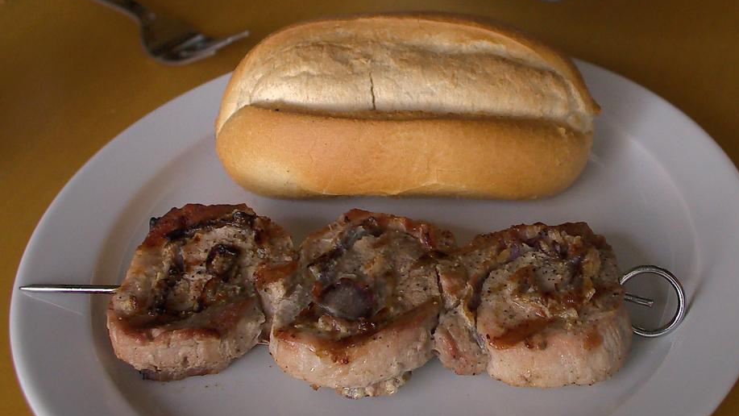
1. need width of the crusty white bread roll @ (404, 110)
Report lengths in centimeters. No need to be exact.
7 cm
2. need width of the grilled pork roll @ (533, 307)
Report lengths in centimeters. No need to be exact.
7 cm
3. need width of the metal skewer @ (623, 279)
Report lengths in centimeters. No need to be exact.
2 cm
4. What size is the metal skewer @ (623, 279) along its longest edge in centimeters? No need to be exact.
25 cm
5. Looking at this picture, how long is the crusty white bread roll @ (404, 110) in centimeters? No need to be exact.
15 cm
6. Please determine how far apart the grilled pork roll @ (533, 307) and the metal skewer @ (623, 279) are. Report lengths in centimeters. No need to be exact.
4 cm
